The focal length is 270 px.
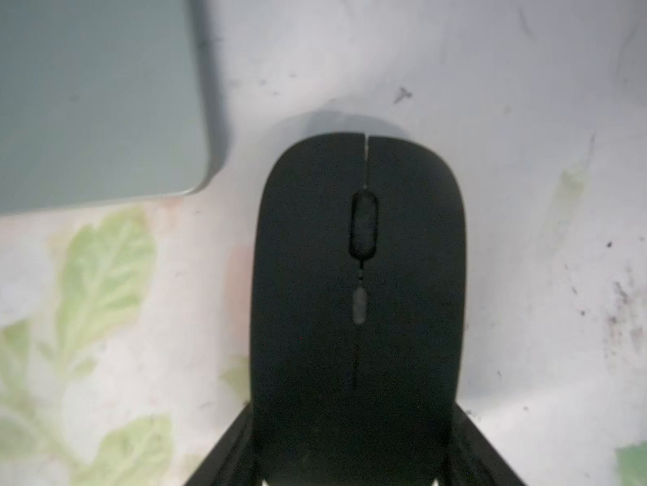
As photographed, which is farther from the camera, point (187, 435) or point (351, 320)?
point (187, 435)

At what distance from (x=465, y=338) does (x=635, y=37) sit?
10.0 centimetres

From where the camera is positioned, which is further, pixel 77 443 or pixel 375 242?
pixel 77 443

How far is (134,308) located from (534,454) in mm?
149

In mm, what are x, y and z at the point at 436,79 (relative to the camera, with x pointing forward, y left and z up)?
(82, -35, 46)

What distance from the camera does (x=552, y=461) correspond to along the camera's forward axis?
0.09 m

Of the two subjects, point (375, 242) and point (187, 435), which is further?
point (187, 435)

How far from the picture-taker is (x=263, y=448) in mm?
69

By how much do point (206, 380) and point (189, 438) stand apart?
0.02 m

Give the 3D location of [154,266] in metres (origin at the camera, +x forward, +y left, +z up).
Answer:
(0.092, 0.054, -0.007)

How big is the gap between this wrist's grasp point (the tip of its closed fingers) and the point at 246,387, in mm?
34

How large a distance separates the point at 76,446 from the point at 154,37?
127 millimetres

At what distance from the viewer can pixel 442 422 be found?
0.218 ft

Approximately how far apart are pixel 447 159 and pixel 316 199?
4.5 centimetres

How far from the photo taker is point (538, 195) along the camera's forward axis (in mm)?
84

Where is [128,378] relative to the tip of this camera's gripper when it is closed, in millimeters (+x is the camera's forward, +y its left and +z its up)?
(4, 74, 10)

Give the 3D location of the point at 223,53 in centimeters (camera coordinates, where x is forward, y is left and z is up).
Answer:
(8.4, 2.9, 5.2)

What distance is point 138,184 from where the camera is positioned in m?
0.09

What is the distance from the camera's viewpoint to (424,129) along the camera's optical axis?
8.4 cm

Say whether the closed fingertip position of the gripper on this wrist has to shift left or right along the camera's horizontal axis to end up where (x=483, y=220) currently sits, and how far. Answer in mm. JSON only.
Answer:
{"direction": "right", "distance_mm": 45}

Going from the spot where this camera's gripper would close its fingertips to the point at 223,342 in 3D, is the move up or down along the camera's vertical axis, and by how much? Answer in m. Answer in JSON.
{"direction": "up", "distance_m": 0.022}

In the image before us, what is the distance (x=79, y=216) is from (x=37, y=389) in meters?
0.06

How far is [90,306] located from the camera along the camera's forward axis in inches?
3.74

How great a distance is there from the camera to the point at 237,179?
0.289ft

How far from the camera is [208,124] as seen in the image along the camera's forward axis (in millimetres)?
87
